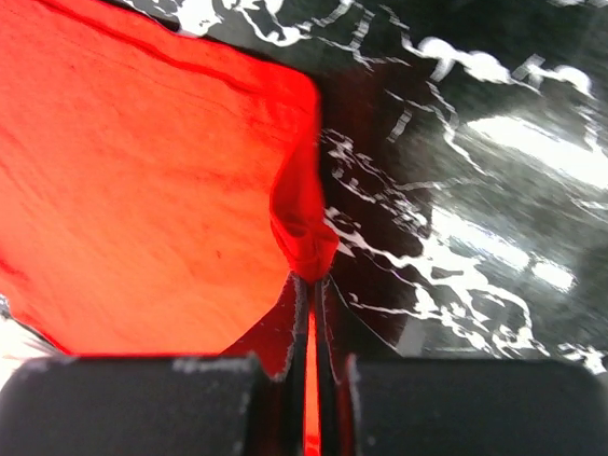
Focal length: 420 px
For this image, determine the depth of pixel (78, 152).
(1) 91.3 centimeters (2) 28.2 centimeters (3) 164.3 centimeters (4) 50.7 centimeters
2
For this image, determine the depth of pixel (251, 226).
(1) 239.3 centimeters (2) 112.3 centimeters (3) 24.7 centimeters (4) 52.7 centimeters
3
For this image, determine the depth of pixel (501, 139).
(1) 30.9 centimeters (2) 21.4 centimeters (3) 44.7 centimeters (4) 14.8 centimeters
4
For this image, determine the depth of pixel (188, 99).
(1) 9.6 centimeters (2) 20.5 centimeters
2
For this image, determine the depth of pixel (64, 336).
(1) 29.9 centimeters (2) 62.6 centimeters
2
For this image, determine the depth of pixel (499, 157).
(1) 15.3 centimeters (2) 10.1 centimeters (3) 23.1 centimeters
1
